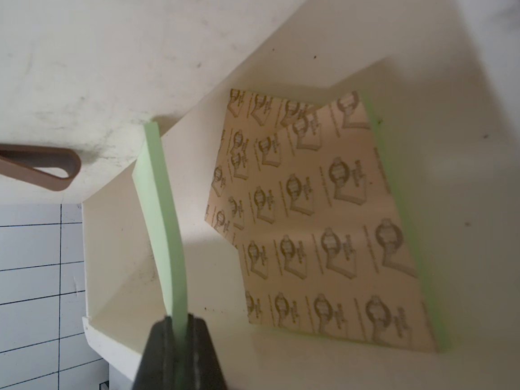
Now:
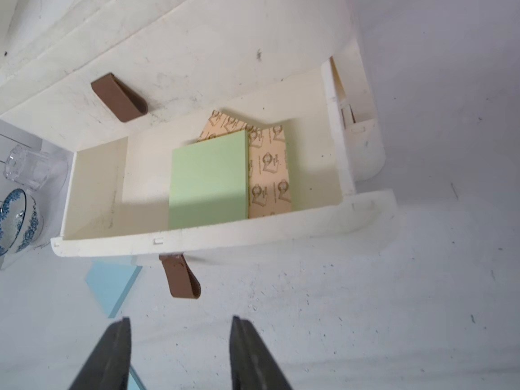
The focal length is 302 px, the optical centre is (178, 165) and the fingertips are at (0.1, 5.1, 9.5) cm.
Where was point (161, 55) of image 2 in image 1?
out of view
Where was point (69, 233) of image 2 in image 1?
[96, 311]
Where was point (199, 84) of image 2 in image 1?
[121, 99]
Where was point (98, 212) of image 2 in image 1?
[132, 267]
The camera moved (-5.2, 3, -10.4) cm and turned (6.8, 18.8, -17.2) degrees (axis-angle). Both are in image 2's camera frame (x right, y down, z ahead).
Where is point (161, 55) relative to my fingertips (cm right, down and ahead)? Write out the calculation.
In image 1: out of view, so can't triangulate
Estimated depth ≈ 16.2 cm
Right of the camera ≈ -0.9 cm
Down from the camera ≈ -5.5 cm
From the fingertips = (right, down, depth) - fingertips = (-0.9, -5.5, 16.2) - (0.1, 5.1, 9.5) = (-1.0, -10.6, 6.7) cm
Would closing now pinch that exact spot? no
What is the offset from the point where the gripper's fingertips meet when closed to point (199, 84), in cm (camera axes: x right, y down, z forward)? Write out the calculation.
In image 1: (121, 99)
Lens distortion: small
Corrected for the turn = (121, 99) rotated by (-6.8, -18.8, 17.2) degrees = (32, 99)
Disparity in x = 32 - 199 = -167 px
Pixels from centre = 32 - 178 = -146 px
Depth = (focal length · move right - pixels from centre · move ahead) / disparity = (302 · (-5.2) - (-146) · (-10.4)) / (-167) = (-1570.4 - 1518.4) / (-167) = -3088.8 / (-167) = 18.5 cm
Right of the camera ≈ 1.3 cm
Down from the camera ≈ -4.6 cm
From the fingertips = (right, down, depth) - fingertips = (1.3, -4.6, 18.5) - (0.1, 5.1, 9.5) = (1.2, -9.7, 9.0) cm
Would closing now pinch that exact spot? no
